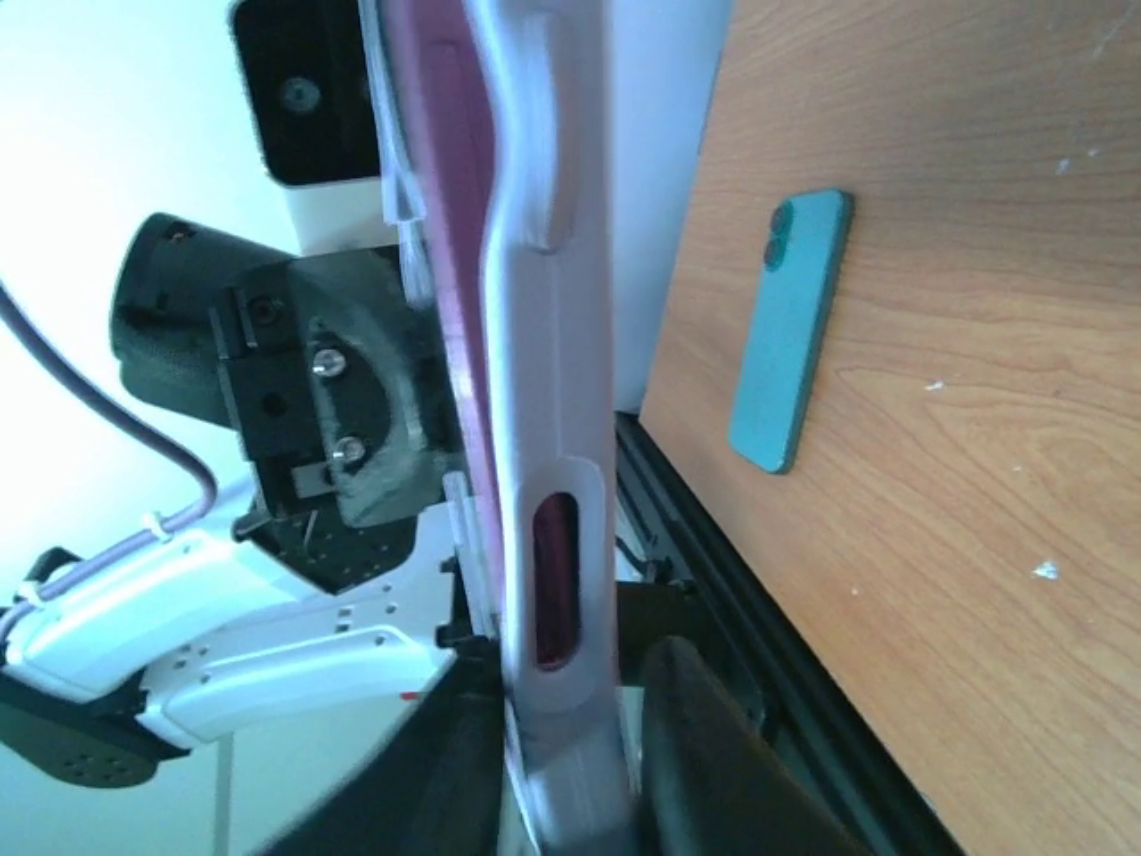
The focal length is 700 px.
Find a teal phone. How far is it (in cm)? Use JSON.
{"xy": [810, 222], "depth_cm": 35.7}
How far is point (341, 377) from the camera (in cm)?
16.1
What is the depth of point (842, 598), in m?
0.31
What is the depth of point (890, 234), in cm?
30.3
